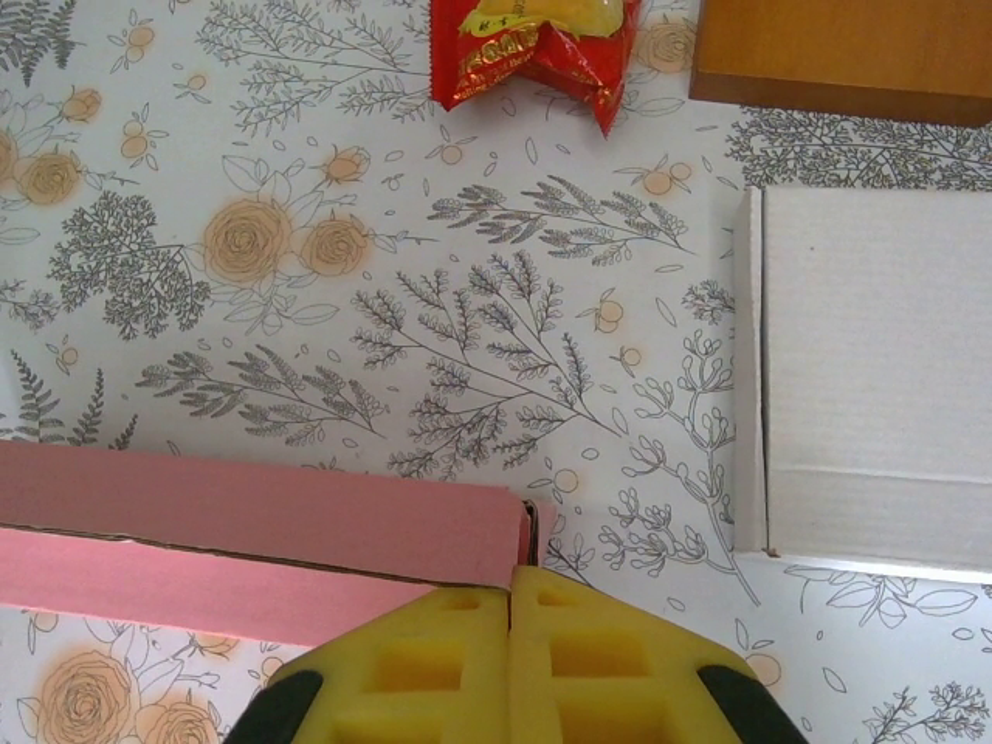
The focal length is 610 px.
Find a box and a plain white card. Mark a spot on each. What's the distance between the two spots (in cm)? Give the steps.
Box: pixel (264, 520), depth ≈ 9.8 cm
Plain white card: pixel (876, 372), depth ≈ 19.9 cm
Difference across the image ≈ 16.5 cm
Depth difference = 19.9 - 9.8 = 10.1 cm
Straight-line distance = √(difference across the image² + depth difference²) = √(16.5² + 10.1²) = 19.3 cm
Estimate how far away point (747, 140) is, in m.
0.255
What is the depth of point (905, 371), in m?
0.198
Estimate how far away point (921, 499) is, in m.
0.190
